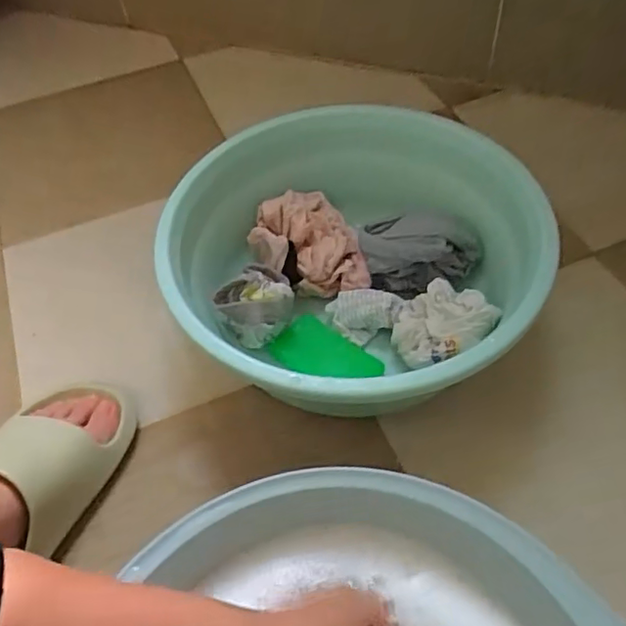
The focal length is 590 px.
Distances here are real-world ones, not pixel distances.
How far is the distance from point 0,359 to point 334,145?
15.92 inches

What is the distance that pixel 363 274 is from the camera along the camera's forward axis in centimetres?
60.1

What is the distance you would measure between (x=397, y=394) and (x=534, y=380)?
0.191 metres

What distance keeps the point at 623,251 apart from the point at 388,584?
449 millimetres

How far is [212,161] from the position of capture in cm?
57.9

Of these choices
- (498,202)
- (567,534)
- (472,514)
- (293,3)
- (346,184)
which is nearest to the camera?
(472,514)

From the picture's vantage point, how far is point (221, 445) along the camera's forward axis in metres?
0.528

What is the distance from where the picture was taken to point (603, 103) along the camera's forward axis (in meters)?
0.743

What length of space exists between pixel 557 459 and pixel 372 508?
196 mm

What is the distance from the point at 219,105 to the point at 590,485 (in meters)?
0.850

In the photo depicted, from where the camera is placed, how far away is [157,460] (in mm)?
521

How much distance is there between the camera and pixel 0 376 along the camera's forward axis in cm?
58.8

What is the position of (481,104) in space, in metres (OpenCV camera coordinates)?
(0.240, -0.297, 0.839)

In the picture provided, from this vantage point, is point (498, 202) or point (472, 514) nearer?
point (472, 514)

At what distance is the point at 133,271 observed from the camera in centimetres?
66.3

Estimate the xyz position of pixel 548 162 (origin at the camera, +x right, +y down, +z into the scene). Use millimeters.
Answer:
(303, -193, 760)

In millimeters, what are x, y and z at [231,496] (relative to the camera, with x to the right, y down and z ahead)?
(-52, 117, 378)

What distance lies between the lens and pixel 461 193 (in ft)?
1.952

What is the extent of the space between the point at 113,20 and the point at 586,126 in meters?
0.768

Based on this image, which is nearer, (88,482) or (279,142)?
(88,482)

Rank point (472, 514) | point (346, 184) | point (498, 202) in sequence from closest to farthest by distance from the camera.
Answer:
point (472, 514) < point (498, 202) < point (346, 184)

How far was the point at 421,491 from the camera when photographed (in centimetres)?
37.0
